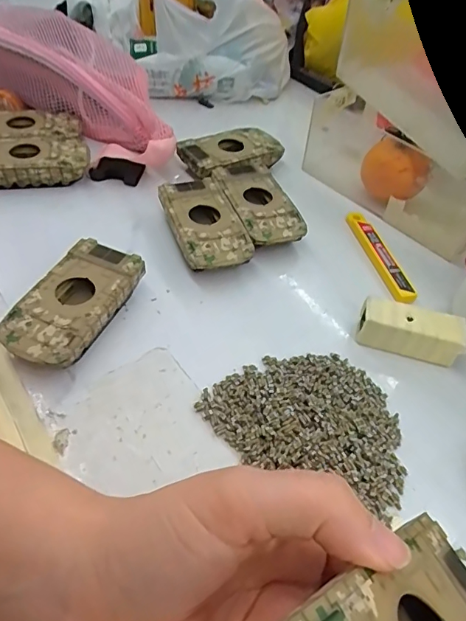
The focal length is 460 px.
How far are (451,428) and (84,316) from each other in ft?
0.77

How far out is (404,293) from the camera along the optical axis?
345mm

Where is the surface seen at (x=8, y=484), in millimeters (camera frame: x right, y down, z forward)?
(-84, 65, 174)

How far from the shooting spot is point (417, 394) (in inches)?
11.63

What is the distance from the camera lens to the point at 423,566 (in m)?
0.15

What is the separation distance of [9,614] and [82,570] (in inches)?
1.44

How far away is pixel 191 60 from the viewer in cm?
50.1

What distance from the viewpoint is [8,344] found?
272 millimetres

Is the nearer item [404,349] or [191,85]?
[404,349]

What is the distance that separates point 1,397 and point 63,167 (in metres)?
0.21

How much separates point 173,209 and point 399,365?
202 millimetres

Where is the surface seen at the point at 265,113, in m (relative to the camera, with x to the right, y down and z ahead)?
(0.038, -0.234, 0.551)

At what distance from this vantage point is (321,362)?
299 mm

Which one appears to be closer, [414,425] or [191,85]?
[414,425]

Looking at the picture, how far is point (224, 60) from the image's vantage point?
507mm

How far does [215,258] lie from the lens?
0.33 metres

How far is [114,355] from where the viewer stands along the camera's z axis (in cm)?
29.5

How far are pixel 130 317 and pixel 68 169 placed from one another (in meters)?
0.16

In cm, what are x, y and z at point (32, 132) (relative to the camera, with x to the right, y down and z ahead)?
(-17.9, -15.8, 41.3)

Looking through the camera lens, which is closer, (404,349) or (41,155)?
(404,349)

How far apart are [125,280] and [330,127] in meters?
0.33

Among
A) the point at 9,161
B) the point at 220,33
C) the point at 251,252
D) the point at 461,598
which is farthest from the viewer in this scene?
the point at 220,33

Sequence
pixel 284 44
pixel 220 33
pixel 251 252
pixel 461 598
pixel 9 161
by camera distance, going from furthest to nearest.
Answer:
pixel 284 44 > pixel 220 33 > pixel 9 161 > pixel 251 252 > pixel 461 598
